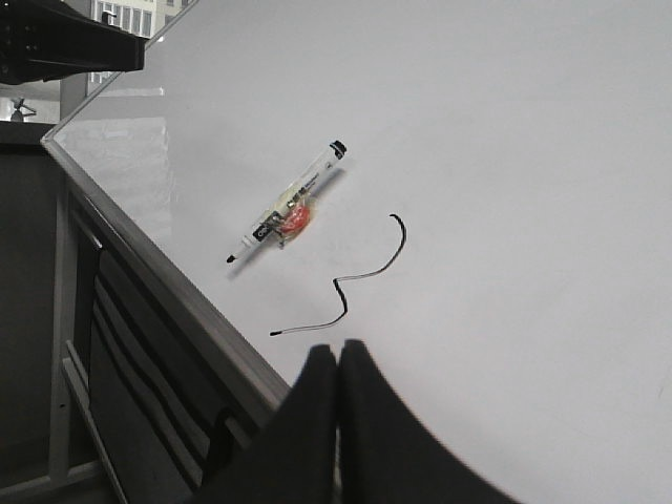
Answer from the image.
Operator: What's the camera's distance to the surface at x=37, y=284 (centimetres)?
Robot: approx. 95.1 centimetres
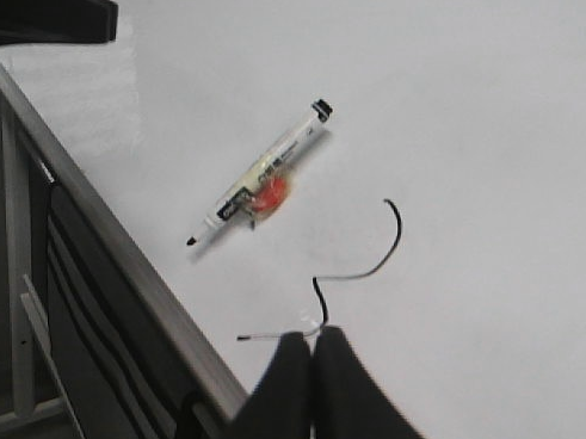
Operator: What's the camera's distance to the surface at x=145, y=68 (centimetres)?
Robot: approx. 57.7 centimetres
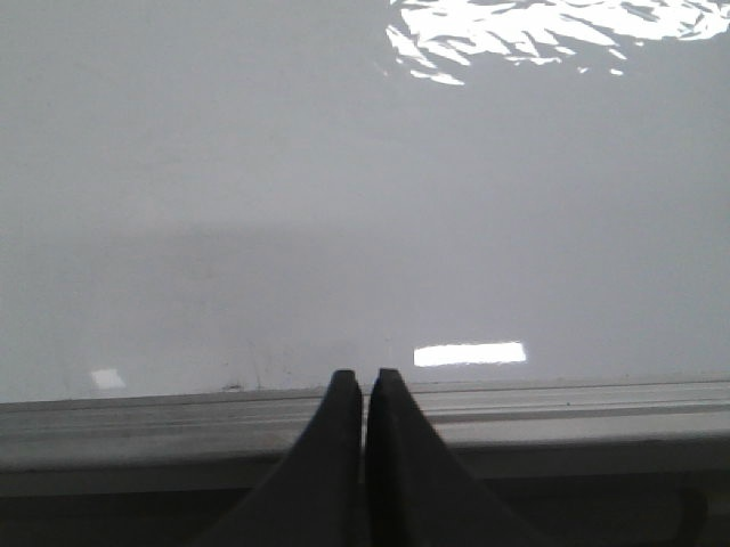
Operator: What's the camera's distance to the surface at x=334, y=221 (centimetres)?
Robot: approx. 19.8 centimetres
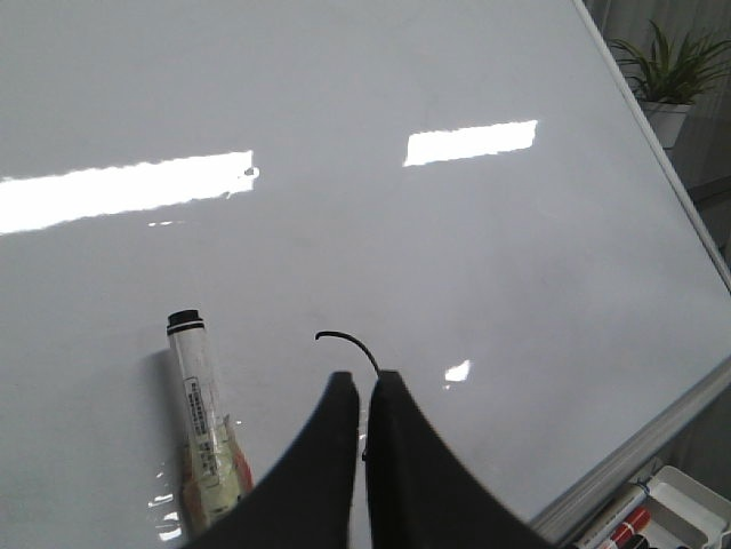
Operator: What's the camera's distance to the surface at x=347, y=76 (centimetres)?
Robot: approx. 38.5 centimetres
